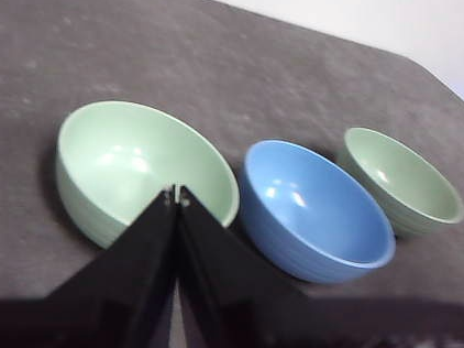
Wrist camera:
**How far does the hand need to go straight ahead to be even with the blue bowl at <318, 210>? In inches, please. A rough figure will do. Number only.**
11

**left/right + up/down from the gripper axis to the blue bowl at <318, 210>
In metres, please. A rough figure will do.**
right: 0.13; down: 0.19

